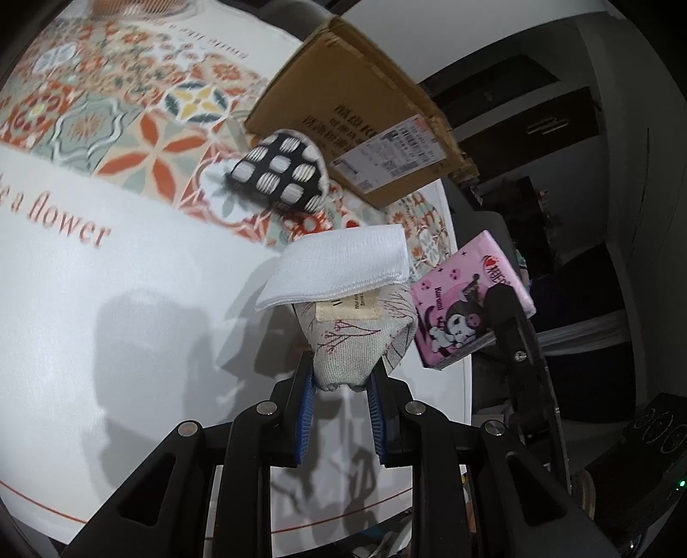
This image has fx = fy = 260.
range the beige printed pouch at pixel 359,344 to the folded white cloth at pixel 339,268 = 0.04 meters
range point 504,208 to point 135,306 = 3.33 meters
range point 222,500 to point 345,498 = 0.24 meters
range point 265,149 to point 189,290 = 0.14 meters
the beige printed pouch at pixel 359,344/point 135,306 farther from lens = Point 135,306
